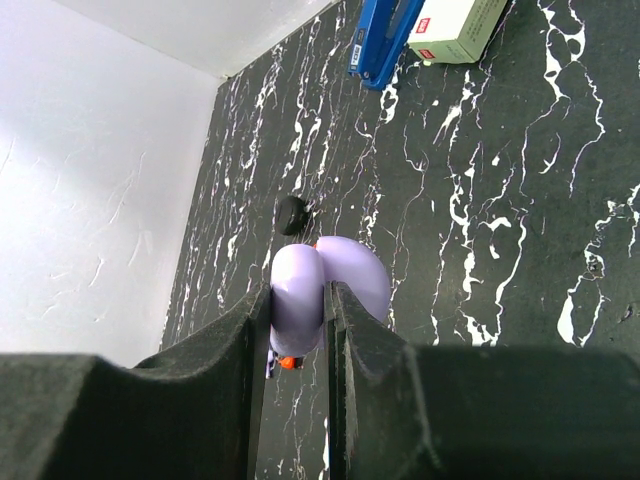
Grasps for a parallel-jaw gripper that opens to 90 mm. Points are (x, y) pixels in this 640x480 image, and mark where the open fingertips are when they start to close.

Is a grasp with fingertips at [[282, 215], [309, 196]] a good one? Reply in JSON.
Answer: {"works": true}

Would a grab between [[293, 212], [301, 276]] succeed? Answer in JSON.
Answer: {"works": false, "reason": "finger_hits_object"}

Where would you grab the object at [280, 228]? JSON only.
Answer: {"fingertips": [[286, 244], [302, 190]]}

